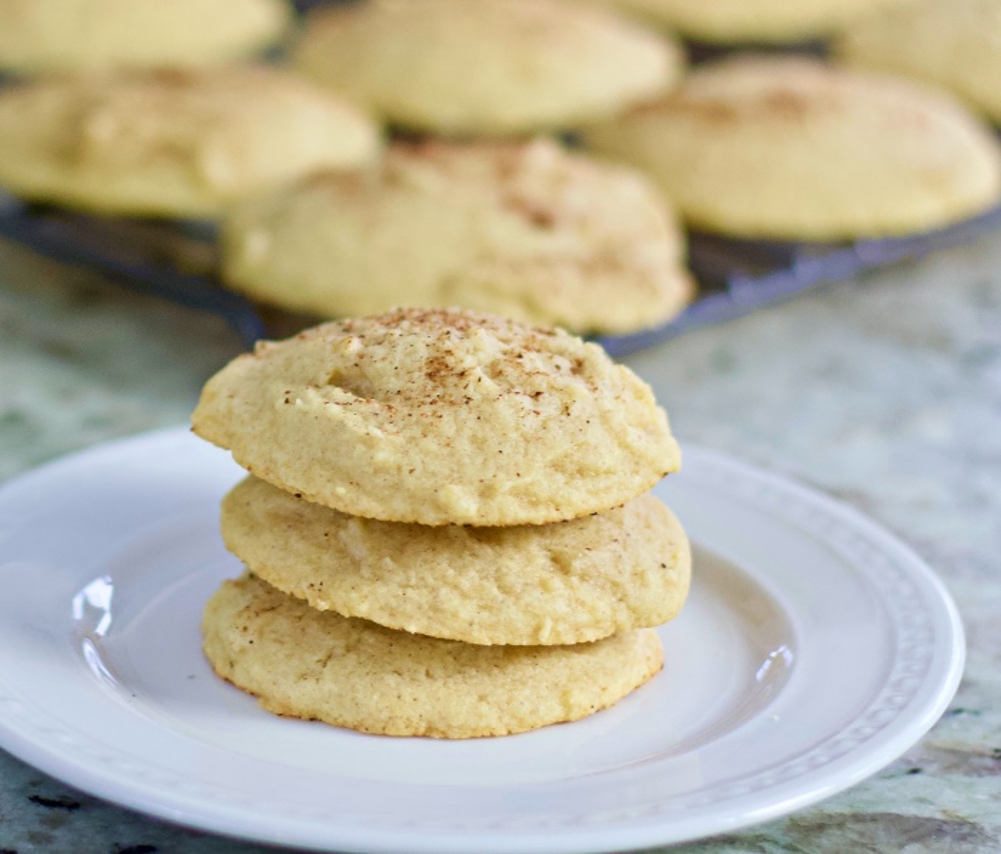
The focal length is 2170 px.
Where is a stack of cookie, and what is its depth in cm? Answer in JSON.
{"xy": [442, 524], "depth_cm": 32.9}
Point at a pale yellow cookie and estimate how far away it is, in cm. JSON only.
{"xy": [441, 421], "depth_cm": 33.1}
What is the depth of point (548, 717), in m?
0.338
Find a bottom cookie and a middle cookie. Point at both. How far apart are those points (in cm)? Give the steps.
Bottom cookie: at (408, 668), depth ≈ 33.9 cm
Middle cookie: at (466, 567), depth ≈ 33.4 cm
Offset across the image ≈ 1.9 cm
Depth offset = 33.9 − 33.4 = 0.5 cm
Distance = √(offset across the image² + depth offset²) = √(1.9² + 0.5²) = 2.0 cm
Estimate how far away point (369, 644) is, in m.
0.342
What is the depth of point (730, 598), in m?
0.381
